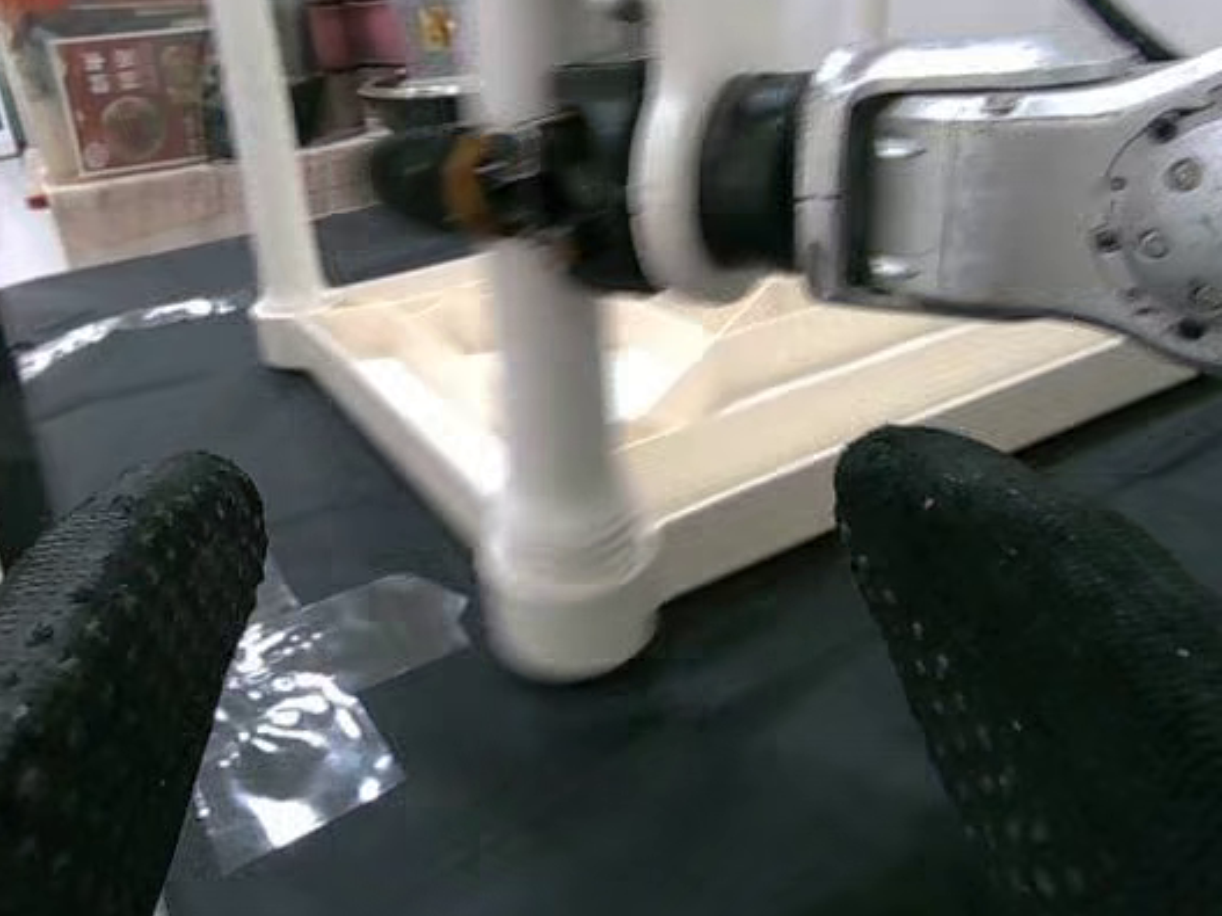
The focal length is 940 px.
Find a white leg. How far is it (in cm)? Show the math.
Pixel: (291, 284)
Opposite edges: (231, 105), (288, 96)
Apparent size = sqrt((288 - 231)**2 + (105 - 96)**2) = 58 px
Physical size ~ 2.9 cm
Depth = focal length * physical size / apparent size = 940 * 2.9 / 58 = 47.0 cm
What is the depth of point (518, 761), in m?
0.27
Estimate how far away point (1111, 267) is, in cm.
16.9
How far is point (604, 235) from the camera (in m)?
0.22
